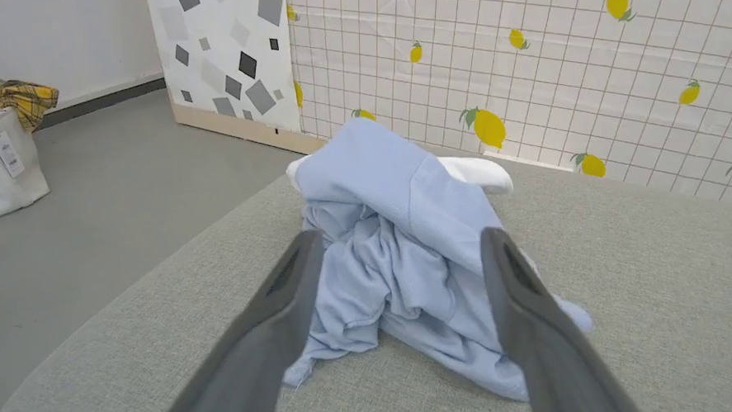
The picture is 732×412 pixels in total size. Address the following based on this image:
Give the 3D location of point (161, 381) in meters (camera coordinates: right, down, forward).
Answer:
(-0.128, 0.110, 0.253)

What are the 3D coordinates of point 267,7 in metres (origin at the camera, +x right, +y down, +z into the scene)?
(-0.264, -0.535, 1.098)

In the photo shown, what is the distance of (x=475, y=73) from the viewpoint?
942 millimetres

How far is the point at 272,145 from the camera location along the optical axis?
137.2cm

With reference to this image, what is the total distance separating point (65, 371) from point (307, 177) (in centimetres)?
21.5

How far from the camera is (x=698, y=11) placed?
0.70 m

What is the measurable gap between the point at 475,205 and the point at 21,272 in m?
1.06

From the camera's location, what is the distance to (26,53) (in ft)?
4.62

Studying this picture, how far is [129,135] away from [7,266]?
695 millimetres

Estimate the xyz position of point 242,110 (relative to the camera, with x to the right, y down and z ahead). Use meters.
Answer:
(-0.404, -0.315, 1.338)

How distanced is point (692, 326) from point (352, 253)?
0.24m

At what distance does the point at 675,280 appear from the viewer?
0.967ft

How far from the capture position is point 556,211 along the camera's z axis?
1.249ft

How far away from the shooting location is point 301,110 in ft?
4.02

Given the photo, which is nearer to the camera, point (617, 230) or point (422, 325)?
point (422, 325)

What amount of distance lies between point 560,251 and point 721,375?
134 millimetres

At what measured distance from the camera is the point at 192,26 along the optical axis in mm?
1249

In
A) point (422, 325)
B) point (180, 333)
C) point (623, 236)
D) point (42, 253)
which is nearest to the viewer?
point (422, 325)

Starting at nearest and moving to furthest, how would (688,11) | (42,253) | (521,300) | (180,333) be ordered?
1. (521,300)
2. (180,333)
3. (688,11)
4. (42,253)

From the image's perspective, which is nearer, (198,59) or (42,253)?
(42,253)

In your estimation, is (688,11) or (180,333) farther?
(688,11)

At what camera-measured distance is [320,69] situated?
112.5 cm

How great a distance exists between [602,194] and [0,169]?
129.5cm
